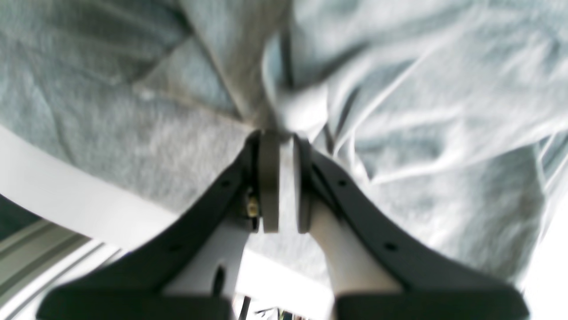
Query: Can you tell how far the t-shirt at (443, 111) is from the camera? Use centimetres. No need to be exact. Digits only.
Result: 11
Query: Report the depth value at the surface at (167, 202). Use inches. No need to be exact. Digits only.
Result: 6
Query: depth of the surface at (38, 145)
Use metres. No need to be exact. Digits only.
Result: 0.15
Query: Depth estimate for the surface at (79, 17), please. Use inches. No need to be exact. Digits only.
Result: 5
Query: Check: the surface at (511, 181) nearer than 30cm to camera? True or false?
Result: true
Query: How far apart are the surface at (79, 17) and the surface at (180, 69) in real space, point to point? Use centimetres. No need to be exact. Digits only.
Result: 6
